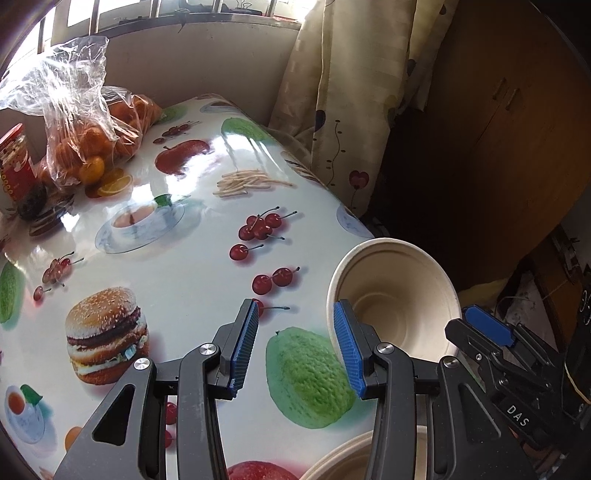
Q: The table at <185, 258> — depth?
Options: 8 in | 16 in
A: 8 in
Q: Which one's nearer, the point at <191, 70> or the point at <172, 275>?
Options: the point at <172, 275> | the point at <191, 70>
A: the point at <172, 275>
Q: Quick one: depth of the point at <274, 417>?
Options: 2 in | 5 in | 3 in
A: 5 in
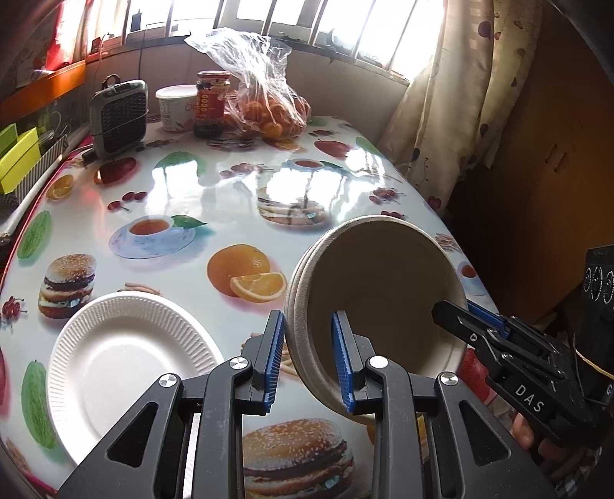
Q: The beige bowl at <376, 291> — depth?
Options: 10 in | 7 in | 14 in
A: 7 in
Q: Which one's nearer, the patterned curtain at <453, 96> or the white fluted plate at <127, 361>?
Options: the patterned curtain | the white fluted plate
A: the white fluted plate
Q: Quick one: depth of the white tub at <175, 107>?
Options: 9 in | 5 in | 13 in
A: 13 in
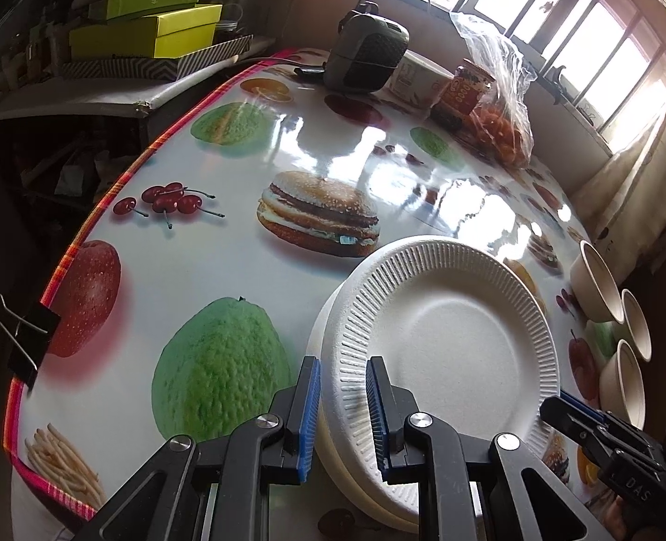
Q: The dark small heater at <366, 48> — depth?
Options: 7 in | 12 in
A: 12 in
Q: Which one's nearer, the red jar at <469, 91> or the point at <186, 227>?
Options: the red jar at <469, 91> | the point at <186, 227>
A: the point at <186, 227>
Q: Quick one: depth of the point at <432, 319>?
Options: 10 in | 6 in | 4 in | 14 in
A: 6 in
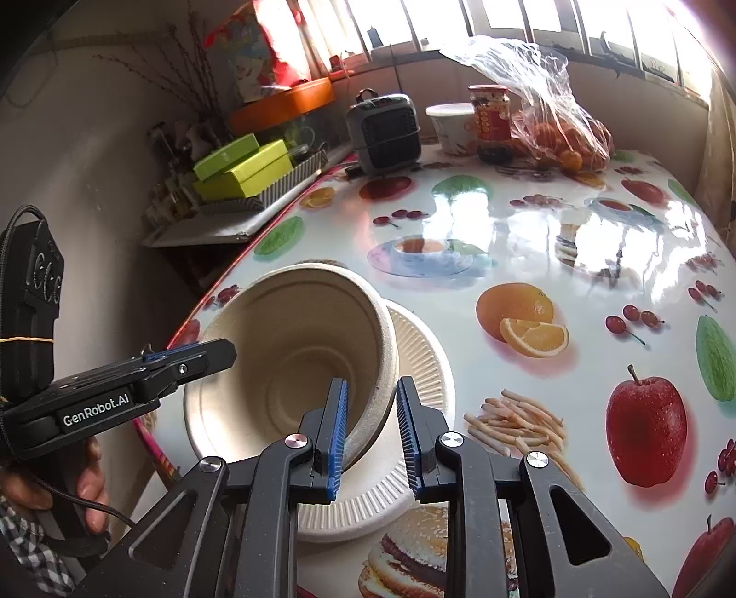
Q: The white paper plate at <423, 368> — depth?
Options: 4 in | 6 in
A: 6 in
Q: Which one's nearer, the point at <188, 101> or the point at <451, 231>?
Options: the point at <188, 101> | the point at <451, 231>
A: the point at <451, 231>
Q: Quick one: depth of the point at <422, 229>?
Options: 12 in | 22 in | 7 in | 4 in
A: 12 in
